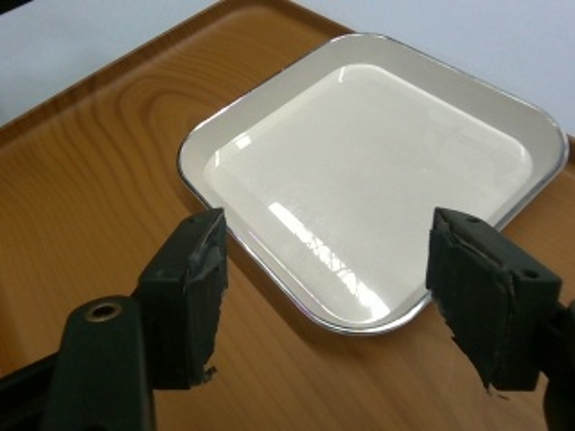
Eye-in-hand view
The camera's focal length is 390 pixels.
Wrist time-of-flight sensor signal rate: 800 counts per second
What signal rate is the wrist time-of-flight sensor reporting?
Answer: The wrist time-of-flight sensor is reporting 800 counts per second.
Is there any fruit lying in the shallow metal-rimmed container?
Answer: No, the container has no fruit in it.
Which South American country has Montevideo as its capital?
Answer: Uruguay
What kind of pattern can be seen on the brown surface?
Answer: The brown surface has a wood-grain pattern.
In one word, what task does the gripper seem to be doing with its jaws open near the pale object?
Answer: Grasping
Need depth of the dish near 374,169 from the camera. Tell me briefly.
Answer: The depth of the dish near 374,169 is 20 cm.
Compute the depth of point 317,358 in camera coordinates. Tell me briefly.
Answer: Point 317,358 lies at roughly 16 cm from the camera.
